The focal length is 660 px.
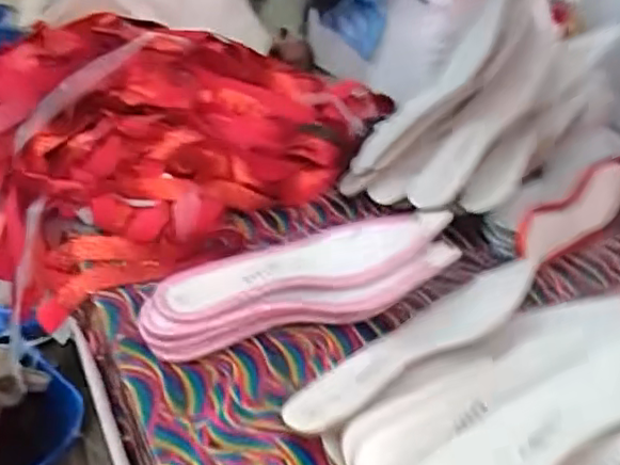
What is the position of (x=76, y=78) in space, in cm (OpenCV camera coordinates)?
(-26.2, -17.3, 73.4)

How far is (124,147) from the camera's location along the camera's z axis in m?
0.68

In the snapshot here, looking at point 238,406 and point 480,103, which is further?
point 480,103

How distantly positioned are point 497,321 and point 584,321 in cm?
6.2

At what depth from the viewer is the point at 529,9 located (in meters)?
0.71

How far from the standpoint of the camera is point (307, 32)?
4.067ft

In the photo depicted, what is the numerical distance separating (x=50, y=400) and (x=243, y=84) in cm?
68.8

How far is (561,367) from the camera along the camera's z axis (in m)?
0.44

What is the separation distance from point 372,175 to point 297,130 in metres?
0.10

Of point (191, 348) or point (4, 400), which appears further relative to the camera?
point (4, 400)

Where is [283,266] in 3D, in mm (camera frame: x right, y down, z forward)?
(-23, 29, 565)

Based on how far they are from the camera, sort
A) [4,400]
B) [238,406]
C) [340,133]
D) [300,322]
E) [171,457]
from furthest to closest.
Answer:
1. [4,400]
2. [340,133]
3. [300,322]
4. [238,406]
5. [171,457]

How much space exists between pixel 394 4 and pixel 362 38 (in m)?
0.20

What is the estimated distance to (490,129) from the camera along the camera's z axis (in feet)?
2.35

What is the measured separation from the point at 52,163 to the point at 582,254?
557mm

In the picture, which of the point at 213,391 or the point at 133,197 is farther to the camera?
the point at 133,197

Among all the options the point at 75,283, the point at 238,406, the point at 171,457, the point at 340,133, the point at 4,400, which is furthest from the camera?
the point at 4,400

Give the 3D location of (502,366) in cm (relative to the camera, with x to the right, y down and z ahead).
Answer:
(13.5, 9.4, 46.6)

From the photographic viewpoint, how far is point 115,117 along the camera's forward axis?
2.338 feet

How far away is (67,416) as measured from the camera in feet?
3.71

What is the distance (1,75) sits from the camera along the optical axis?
0.70 meters

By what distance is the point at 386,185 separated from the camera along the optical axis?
2.408ft

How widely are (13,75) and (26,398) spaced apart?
63.1 cm
